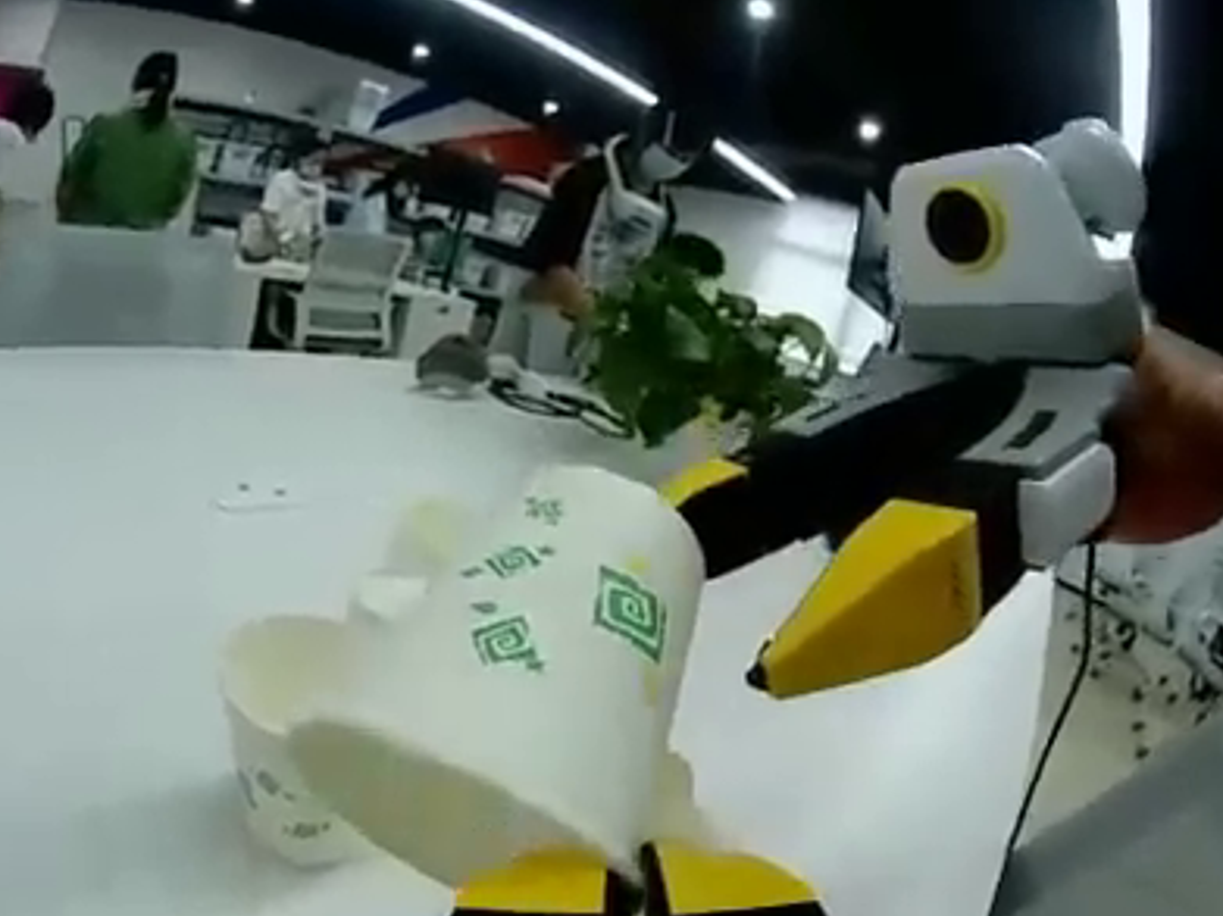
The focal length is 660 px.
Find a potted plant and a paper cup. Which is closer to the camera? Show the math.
Potted plant: at (680, 351), depth ≈ 81.6 cm
Paper cup: at (492, 733), depth ≈ 9.3 cm
Compare the depths: 9.3 < 81.6
Closer: paper cup
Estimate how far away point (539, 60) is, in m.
4.371
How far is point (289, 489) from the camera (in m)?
0.547
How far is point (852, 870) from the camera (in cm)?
31.1
